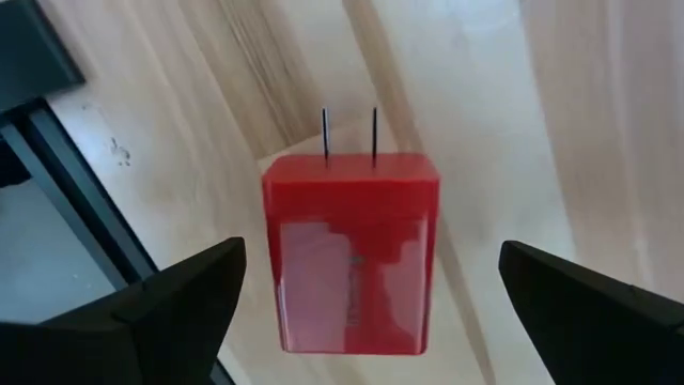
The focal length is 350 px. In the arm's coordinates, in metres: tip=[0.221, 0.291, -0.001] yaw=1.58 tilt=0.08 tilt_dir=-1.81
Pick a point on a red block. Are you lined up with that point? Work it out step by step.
Red block: pixel (352, 253)
Where the gripper would land: (375, 252)
Offset right in the image ≈ -0.007 m
Offset up in the image ≈ 0.010 m
Image right, in the arm's axes = (cos(yaw), sin(yaw)) = (cos(1.58), sin(1.58)) = (-0.009, 1.000)
Image up, in the arm's axes = (-sin(yaw), cos(yaw)) = (-1.000, -0.009)
Move = offset right · image right + offset up · image up = -0.007 · (-0.009, 1.000) + 0.010 · (-1.000, -0.009) = (-0.010, -0.007) m
Target = tip + move = (0.221, 0.291) + (-0.010, -0.007) = (0.211, 0.284) m
Length of the move = √((-0.010)² + (-0.007)²) = 0.012 m
Lined up (within 0.02 m)? 0.012 < 0.02, so yes
